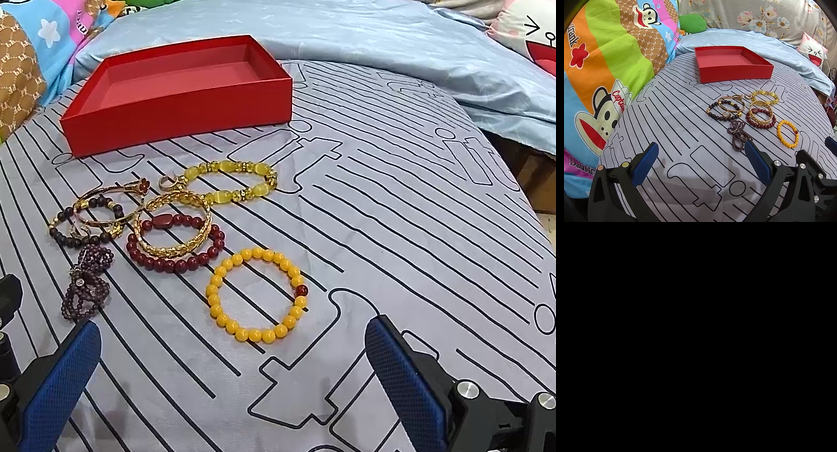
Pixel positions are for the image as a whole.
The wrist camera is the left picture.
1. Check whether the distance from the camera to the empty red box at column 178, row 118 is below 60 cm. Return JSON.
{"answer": true}
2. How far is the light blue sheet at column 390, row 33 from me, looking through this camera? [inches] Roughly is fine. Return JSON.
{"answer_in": 23}
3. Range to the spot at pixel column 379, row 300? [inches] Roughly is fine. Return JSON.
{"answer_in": 8}
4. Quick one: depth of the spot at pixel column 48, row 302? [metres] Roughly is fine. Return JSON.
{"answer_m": 0.18}
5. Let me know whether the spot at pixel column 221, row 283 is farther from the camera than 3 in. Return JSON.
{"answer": true}
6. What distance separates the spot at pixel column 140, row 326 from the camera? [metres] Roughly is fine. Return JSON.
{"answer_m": 0.18}
